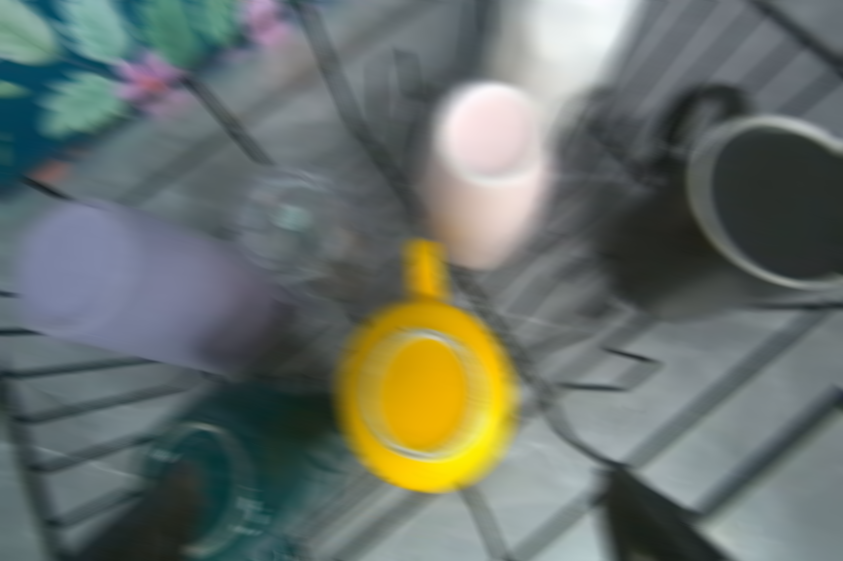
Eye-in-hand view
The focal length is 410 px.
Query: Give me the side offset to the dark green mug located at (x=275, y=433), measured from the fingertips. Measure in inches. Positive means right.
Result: -2.1
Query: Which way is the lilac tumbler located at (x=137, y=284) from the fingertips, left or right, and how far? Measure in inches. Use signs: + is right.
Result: -4.5
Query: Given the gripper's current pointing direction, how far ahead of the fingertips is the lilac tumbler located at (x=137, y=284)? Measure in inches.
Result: 3.8
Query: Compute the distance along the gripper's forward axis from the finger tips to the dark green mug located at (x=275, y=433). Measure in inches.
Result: 2.7
